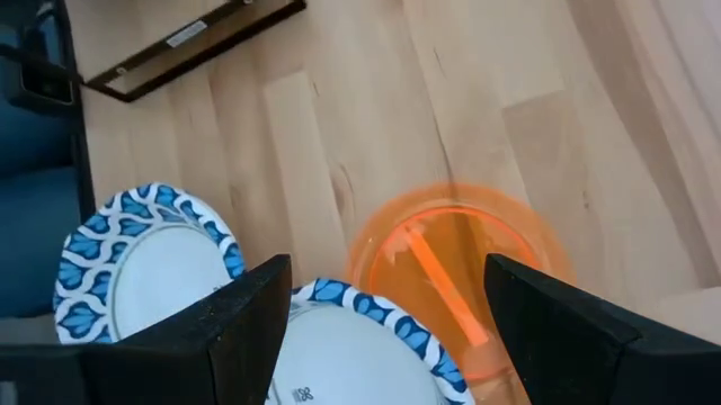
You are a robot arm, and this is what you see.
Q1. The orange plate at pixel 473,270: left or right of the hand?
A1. Right

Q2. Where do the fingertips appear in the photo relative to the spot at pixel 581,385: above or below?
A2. Above

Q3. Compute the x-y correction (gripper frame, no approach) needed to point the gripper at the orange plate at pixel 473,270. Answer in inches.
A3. 2.8in right, 3.1in down

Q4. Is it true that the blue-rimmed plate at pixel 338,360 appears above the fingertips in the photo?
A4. No

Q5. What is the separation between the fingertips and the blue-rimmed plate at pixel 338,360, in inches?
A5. 7.5in

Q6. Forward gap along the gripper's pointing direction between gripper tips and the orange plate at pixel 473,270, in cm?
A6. 13.1cm

